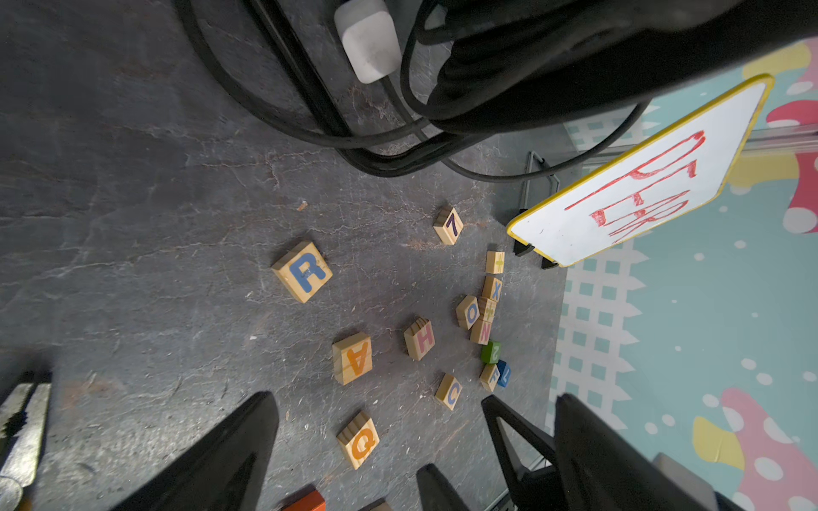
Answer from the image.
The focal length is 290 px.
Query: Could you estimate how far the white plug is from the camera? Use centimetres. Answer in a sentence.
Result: I'd say 18.5 cm.
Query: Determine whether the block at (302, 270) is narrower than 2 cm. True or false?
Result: False
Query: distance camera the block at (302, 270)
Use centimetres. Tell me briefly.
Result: About 19.6 cm.
